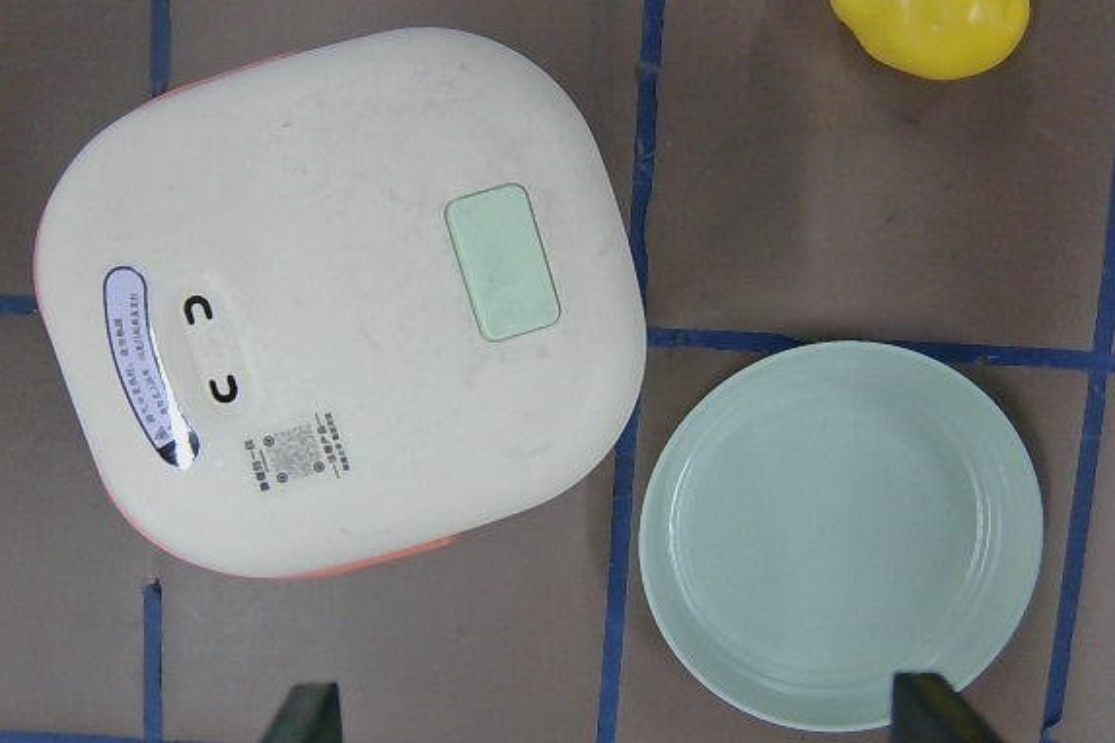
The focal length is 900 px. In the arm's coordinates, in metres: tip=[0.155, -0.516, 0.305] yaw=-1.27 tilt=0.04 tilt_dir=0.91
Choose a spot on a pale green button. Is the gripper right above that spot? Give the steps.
Pale green button: at (497, 244)
Spot straight below the gripper: (583, 446)
Error right in the picture ≈ -0.028 m
Error up in the picture ≈ 0.090 m
Picture right, in the arm's axes = (cos(yaw), sin(yaw)) = (cos(-1.27), sin(-1.27)) = (0.296, -0.955)
Picture up, in the arm's axes = (-sin(yaw), cos(yaw)) = (0.955, 0.296)
Move = error right × picture right + error up × picture up = -0.028 × (0.296, -0.955) + 0.090 × (0.955, 0.296) = (0.078, 0.053) m
Goal = tip + move = (0.155, -0.516) + (0.078, 0.053) = (0.233, -0.463) m
Distance to move = √(0.078² + 0.053²) = 0.094 m
Lined up (within 0.02 m)? 0.094 ≥ 0.02, so no
